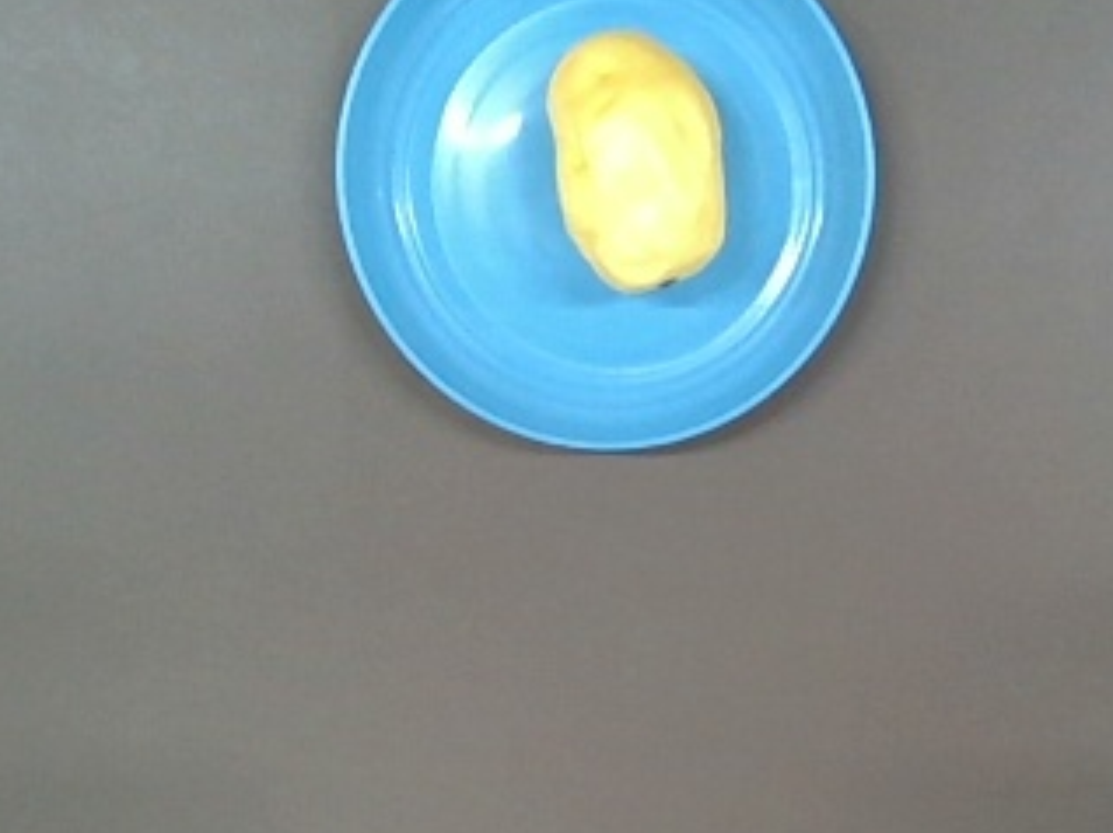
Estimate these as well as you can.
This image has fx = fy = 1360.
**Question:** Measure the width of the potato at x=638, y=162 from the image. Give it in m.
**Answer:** 0.059 m, roughly.

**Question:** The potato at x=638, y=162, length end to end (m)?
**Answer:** Around 0.090 m, longest side.

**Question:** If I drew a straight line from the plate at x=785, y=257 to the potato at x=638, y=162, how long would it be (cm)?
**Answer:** Roughly 7.3 cm in a straight line.

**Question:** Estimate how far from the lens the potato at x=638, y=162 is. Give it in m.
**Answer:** 0.472 m, roughly.

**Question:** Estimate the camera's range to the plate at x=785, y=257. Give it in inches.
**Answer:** 20.3 in or so.

